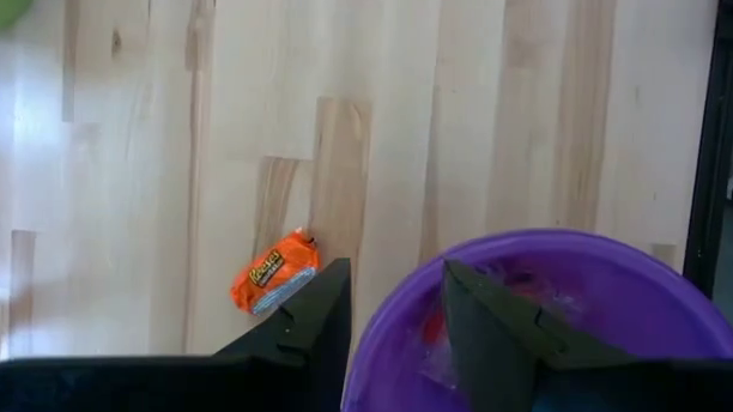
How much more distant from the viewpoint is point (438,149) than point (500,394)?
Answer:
0.218 m.
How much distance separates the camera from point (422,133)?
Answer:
0.291 m.
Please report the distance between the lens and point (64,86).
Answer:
0.320 m.
